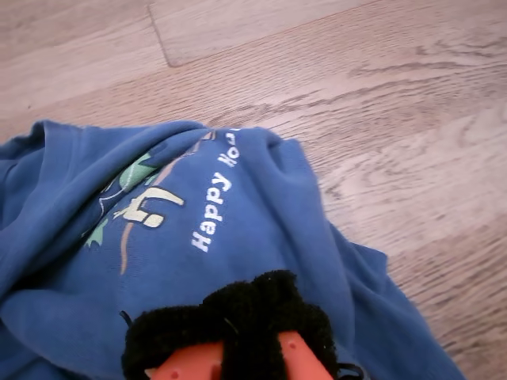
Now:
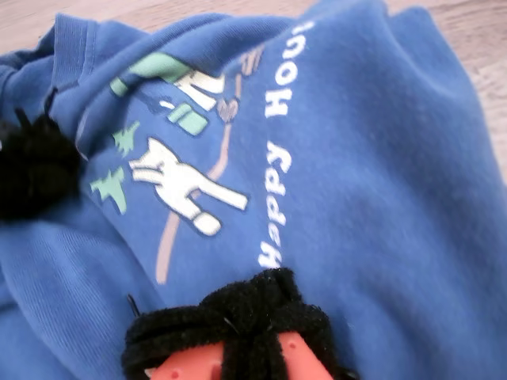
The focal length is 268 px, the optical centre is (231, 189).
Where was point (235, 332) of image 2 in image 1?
on the gripper
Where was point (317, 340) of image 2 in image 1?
on the gripper
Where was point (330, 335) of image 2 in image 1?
on the gripper
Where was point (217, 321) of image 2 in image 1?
on the gripper
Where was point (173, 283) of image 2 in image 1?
hidden
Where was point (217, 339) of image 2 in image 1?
on the gripper
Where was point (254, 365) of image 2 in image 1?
on the gripper
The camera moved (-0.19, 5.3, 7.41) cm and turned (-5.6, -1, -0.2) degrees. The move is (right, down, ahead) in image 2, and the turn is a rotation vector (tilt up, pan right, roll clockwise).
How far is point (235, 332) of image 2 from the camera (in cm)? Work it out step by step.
Same point in image 1: it moves with the camera, so can't triangulate
Depth ≈ 8.3 cm
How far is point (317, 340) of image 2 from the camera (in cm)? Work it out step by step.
Same point in image 1: it moves with the camera, so can't triangulate
Depth ≈ 8.6 cm
